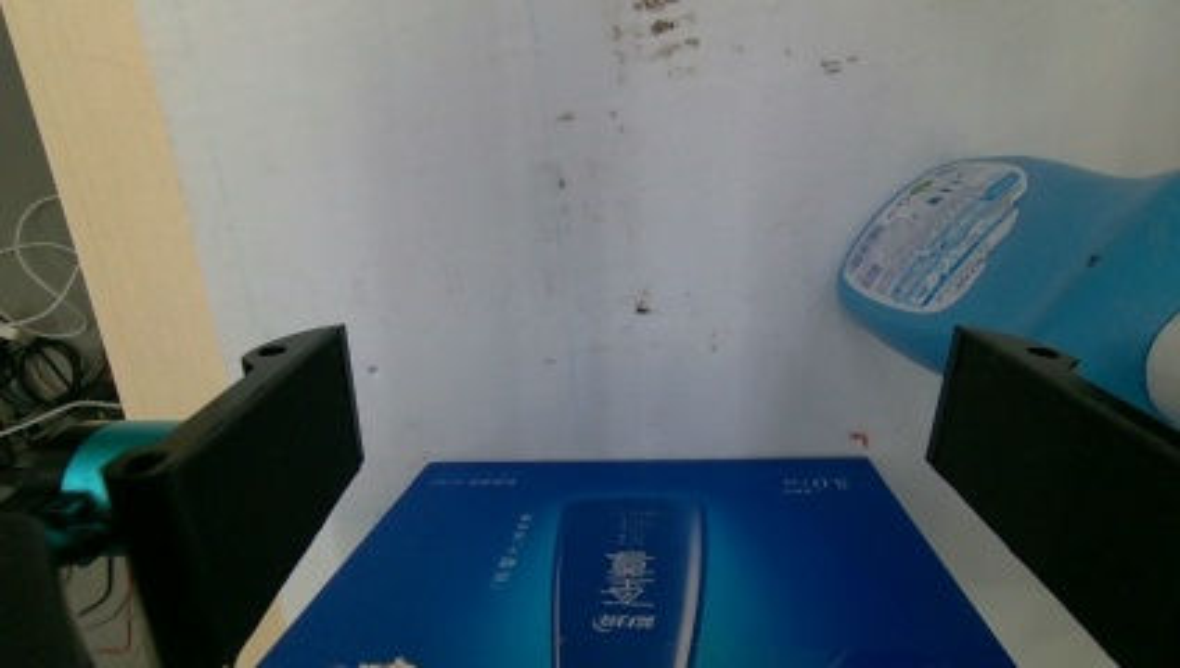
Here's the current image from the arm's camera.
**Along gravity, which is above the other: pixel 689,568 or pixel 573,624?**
pixel 573,624

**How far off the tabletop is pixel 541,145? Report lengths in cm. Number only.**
0.0

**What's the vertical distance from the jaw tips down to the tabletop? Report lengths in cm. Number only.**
20.8

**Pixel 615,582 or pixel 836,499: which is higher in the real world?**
pixel 615,582

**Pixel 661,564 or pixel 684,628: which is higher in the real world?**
pixel 684,628

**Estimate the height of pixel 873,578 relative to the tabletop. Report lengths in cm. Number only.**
10.6

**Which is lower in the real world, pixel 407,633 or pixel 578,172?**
pixel 578,172

